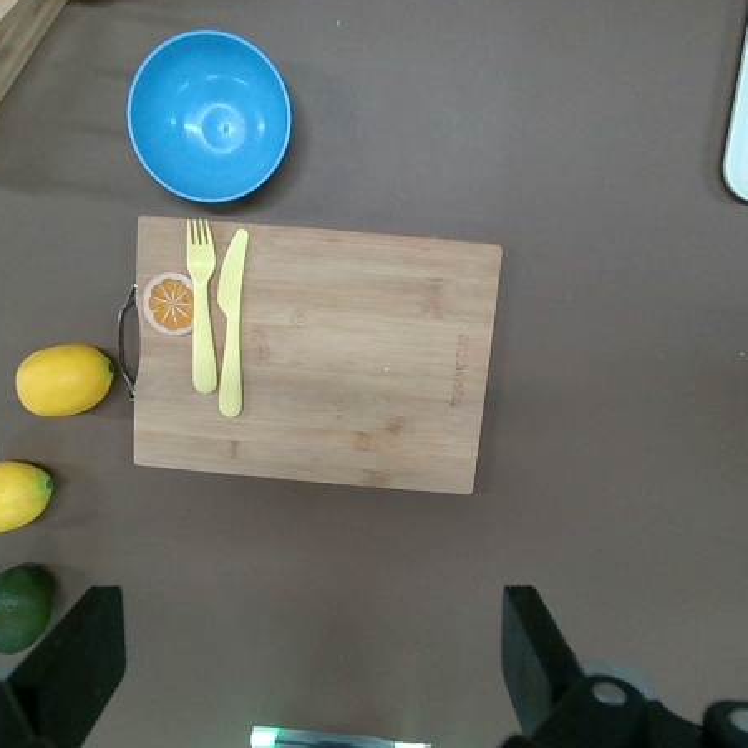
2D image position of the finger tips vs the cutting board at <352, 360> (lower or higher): Lower.
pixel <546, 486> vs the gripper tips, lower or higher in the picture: Higher.
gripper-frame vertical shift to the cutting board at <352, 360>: 2.1 cm up.
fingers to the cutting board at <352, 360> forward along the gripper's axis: 43.5 cm.
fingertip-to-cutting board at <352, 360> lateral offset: 0.7 cm right.
